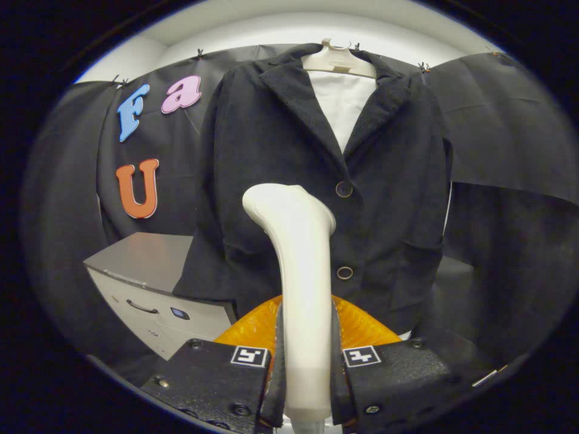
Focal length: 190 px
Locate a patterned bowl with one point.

not in the image

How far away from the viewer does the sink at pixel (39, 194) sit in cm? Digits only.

not in frame

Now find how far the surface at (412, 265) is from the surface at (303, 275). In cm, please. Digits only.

22.3

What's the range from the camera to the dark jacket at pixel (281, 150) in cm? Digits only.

23.1

